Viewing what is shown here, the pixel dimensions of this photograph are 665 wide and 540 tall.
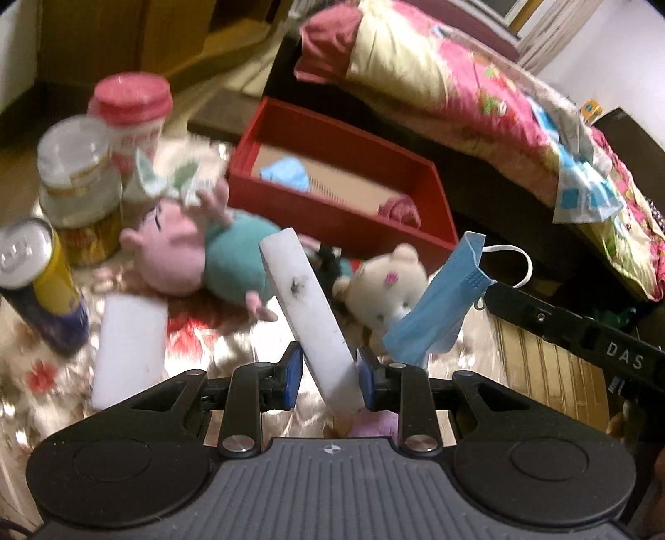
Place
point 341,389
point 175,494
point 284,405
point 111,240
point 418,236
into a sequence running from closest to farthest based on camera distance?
point 175,494 → point 284,405 → point 341,389 → point 111,240 → point 418,236

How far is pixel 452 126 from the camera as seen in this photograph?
1.729ft

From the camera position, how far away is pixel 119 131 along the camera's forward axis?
187 millimetres

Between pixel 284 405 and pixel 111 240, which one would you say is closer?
pixel 284 405

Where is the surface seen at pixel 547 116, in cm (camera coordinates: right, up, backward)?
(54.2, 40.9, -55.9)

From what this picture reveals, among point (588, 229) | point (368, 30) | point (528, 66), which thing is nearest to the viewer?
point (368, 30)

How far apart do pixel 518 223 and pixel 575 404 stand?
2.491ft

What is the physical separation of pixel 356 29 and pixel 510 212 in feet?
1.83

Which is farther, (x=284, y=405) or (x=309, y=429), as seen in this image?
(x=309, y=429)

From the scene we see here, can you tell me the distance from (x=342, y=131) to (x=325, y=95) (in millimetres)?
155

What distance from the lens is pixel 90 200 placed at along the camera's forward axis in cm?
17.3

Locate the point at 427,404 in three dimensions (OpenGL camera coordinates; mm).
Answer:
(26, -33, -75)

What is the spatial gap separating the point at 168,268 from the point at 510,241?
2.746 feet

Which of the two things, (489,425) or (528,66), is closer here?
(489,425)

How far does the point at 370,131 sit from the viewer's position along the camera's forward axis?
0.57m

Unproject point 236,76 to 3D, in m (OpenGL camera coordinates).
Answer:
(-0.372, 0.797, -0.985)

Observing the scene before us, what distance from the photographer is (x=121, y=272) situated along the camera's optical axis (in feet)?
0.76

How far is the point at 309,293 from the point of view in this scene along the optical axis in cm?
14.3

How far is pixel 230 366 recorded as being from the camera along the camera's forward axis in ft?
0.83

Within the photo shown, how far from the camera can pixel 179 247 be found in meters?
0.22

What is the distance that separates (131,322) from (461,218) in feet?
2.49

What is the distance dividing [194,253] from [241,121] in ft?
1.07

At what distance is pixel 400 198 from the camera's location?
0.40 meters
